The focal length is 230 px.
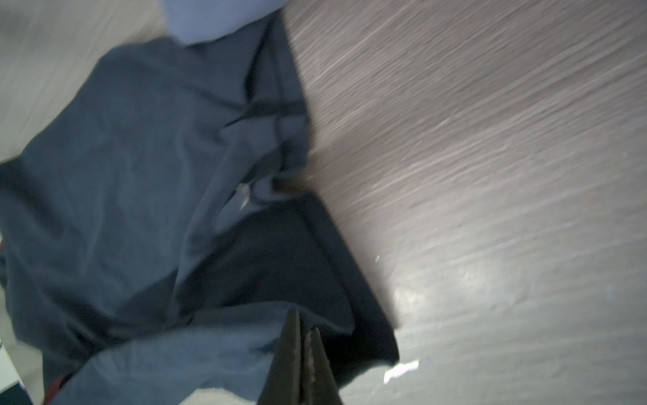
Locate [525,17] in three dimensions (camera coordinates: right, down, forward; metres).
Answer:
(0.117, -0.096, 0.124)

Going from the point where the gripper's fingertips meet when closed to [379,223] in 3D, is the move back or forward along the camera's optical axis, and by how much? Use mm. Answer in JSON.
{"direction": "forward", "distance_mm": 76}

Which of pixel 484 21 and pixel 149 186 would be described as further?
pixel 149 186

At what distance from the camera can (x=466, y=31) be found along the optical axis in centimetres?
13.4

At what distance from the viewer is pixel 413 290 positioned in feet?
0.56

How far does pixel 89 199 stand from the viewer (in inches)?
11.10

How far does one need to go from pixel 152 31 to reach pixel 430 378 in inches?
14.55

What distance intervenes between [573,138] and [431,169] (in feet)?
0.24

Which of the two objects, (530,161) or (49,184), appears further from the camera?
(49,184)

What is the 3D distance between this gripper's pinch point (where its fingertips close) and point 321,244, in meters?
0.10

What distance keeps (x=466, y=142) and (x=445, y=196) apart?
34 mm

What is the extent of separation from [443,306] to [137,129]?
31.6cm

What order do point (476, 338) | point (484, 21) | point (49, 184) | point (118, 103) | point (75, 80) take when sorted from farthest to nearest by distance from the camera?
point (49, 184) → point (75, 80) → point (118, 103) → point (476, 338) → point (484, 21)

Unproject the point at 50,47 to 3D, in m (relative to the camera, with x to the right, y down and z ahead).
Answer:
(-0.307, -0.173, 0.265)

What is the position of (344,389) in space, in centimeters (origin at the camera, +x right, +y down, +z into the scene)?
(3.0, 16.2, 21.1)

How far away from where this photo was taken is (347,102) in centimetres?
16.3

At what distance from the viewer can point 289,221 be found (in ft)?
0.65

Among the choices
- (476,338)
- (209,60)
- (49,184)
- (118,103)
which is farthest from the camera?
(49,184)

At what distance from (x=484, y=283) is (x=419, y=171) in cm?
8.4

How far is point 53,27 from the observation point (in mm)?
257

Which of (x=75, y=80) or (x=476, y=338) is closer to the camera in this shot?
(x=476, y=338)

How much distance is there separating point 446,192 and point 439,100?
0.06 meters

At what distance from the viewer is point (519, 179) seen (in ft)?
0.45

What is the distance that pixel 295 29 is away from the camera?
0.17m

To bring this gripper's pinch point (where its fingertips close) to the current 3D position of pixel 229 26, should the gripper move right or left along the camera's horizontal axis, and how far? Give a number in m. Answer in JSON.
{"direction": "left", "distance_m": 0.057}

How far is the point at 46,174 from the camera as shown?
30.0 centimetres

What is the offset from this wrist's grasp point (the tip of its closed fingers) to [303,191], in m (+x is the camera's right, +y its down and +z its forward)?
(-0.006, -0.059, 0.092)
